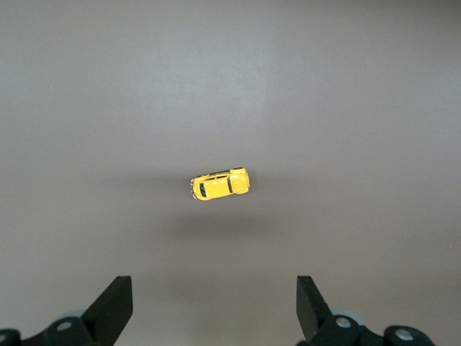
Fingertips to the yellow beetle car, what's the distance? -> about 33.5 cm
